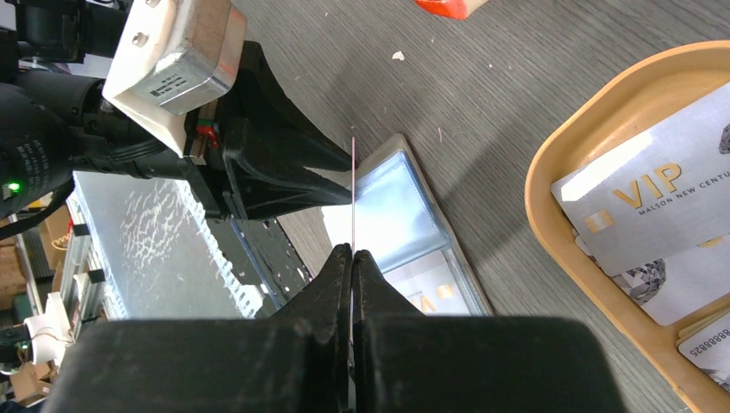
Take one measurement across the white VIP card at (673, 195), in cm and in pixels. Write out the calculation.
Physical span ≈ 5.4 cm
Opposite edges: (638, 134), (700, 242)
Span in pixels = sqrt((700 - 638)^2 + (242 - 134)^2) = 125 px
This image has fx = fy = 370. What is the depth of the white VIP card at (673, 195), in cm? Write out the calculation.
Depth = focal length * physical span / span in pixels = 370 * 5.4 / 125 = 16.0 cm
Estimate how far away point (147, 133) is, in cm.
20.0
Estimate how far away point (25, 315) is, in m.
3.103
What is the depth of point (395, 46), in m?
0.260
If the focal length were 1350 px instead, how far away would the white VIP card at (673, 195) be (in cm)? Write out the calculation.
Depth = focal length * physical span / span in pixels = 1350 * 5.4 / 125 = 58.3 cm
